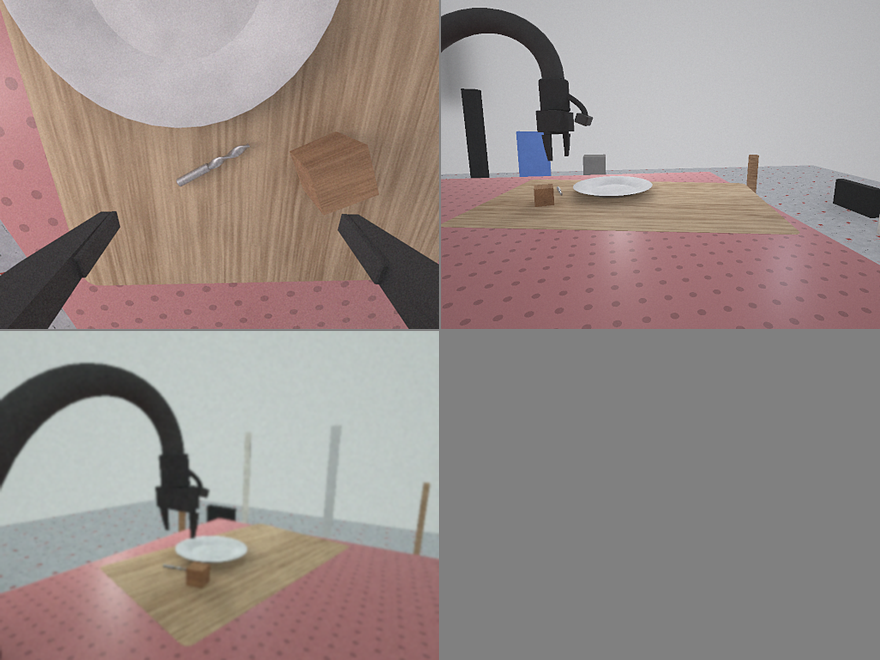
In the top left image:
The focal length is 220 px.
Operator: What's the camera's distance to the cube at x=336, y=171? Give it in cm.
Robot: It's 15 cm away.
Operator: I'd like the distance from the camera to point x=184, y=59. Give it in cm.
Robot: Looks like 15 cm.
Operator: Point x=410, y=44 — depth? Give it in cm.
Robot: Estimated at 16 cm.
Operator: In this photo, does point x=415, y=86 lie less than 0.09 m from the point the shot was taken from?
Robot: no
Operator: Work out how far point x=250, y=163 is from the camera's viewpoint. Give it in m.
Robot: Roughly 0.19 m.
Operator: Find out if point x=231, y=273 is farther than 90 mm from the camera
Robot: yes
